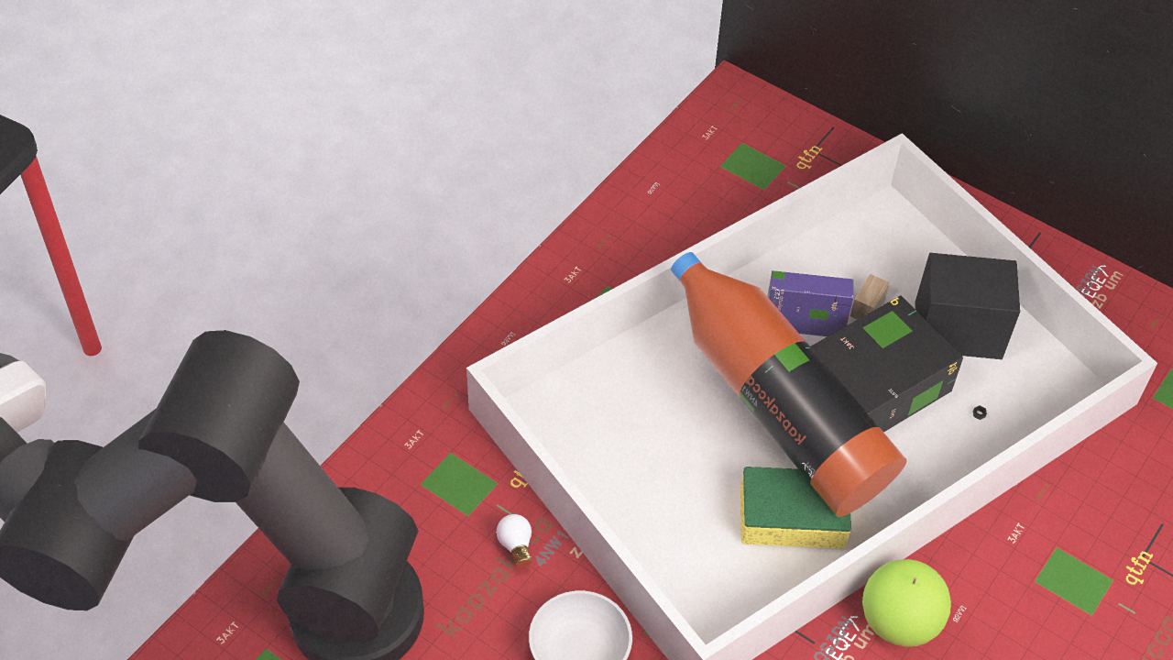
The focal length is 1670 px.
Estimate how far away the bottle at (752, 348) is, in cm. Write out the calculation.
True size: about 31.8 cm
Opposite edges: (676, 259), (877, 494)
Size in pixels = sqrt((877 - 676)^2 + (494 - 259)^2) = 309 px
Distance = focal length * true size / size in pixels = 1670 * 31.8 / 309 = 171.9 cm
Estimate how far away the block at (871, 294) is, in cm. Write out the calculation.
True size: about 5.2 cm
Opposite edges: (857, 319), (881, 279)
Size in pixels = sqrt((881 - 857)^2 + (319 - 279)^2) = 47 px
Distance = focal length * true size / size in pixels = 1670 * 5.2 / 47 = 184.8 cm
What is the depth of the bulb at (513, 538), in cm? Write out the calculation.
True size: about 4.4 cm
Opposite edges: (513, 514), (514, 559)
Size in pixels = sqrt((514 - 513)^2 + (559 - 514)^2) = 45 px
Distance = focal length * true size / size in pixels = 1670 * 4.4 / 45 = 163.3 cm
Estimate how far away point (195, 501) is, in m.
2.42
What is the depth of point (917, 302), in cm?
186.4
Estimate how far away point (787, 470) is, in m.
1.70
